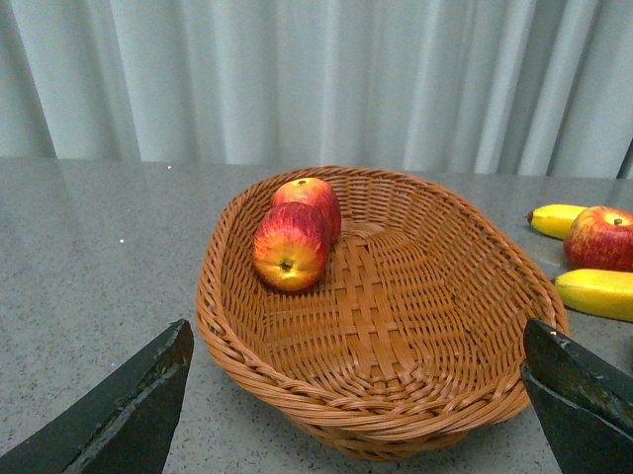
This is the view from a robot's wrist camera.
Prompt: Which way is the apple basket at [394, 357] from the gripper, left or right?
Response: right

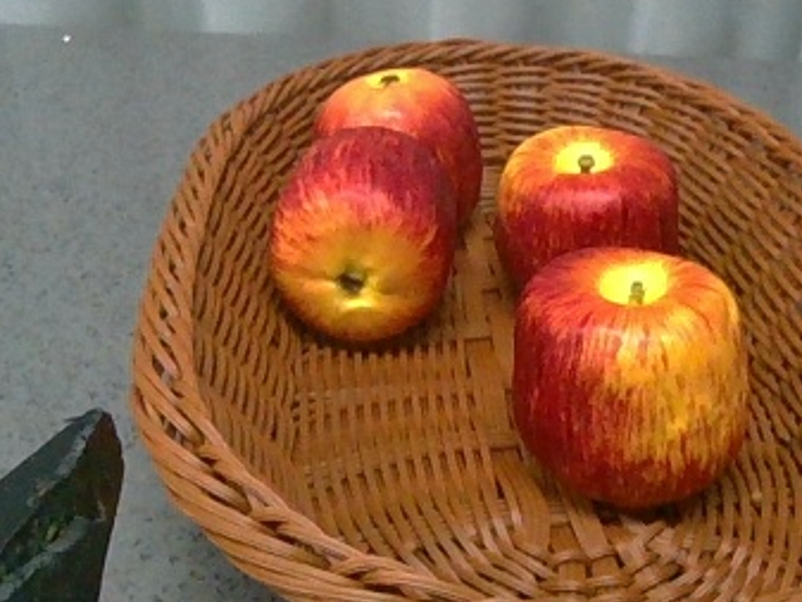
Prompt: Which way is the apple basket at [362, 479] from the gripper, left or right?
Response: left

